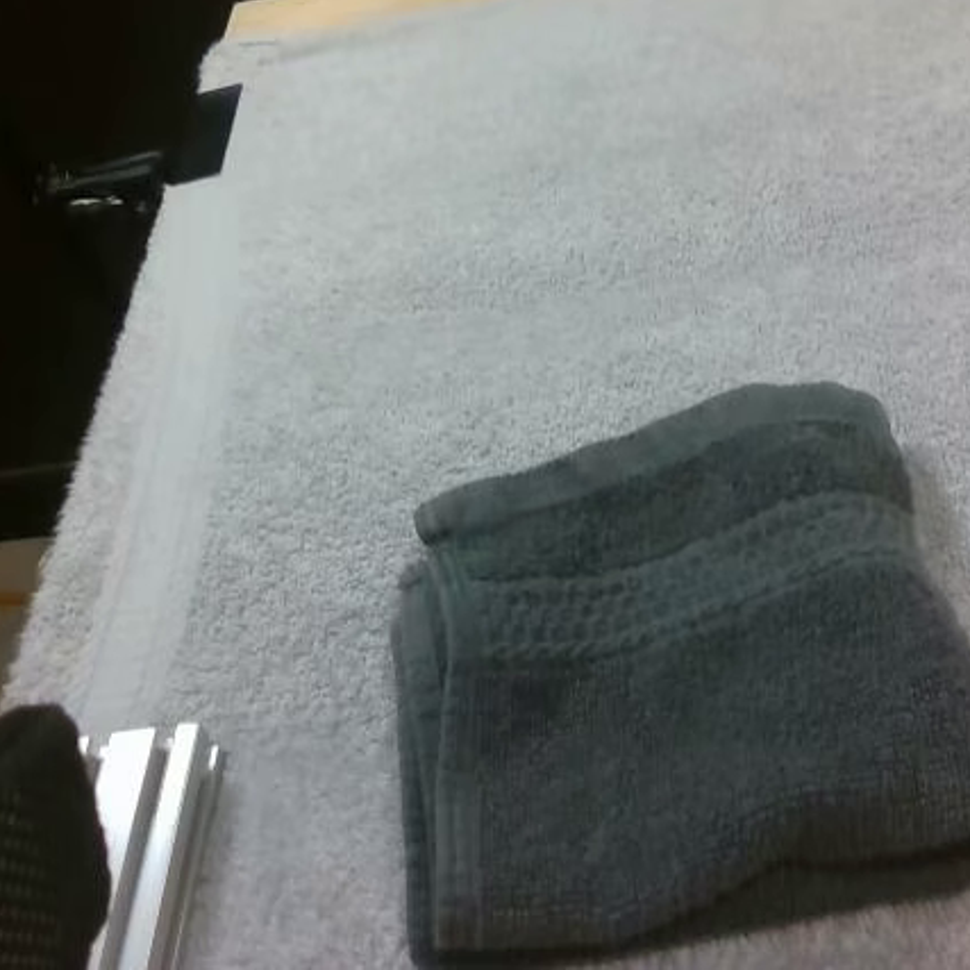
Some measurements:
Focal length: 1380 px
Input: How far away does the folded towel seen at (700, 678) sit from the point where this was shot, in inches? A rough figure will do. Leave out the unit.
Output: 13
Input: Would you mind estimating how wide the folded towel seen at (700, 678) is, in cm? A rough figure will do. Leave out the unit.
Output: 14
